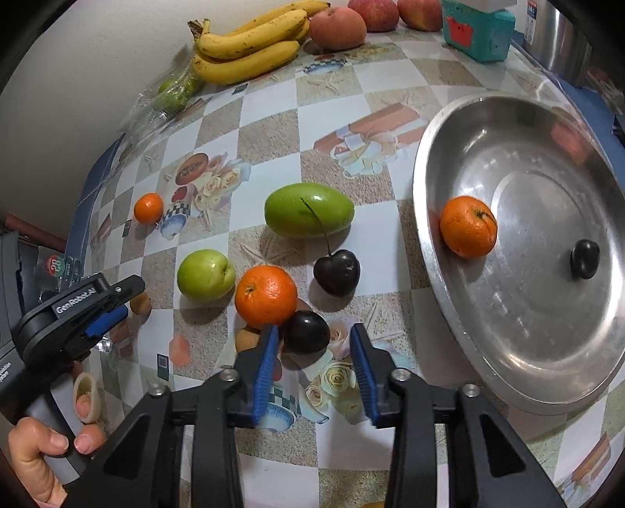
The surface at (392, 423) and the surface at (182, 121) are sixteen inches apart.
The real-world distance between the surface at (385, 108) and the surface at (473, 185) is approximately four inches.
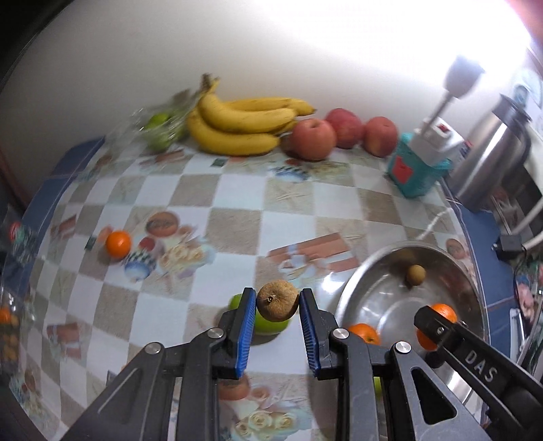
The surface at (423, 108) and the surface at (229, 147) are seventeen inches apart.
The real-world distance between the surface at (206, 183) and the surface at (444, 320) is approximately twelve inches.
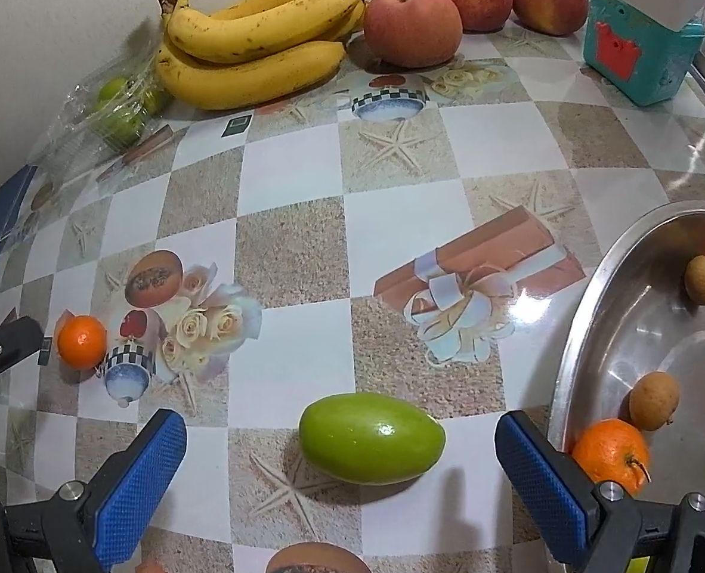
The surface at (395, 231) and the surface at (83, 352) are eight inches apart.
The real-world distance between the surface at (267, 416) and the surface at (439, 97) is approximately nine inches.
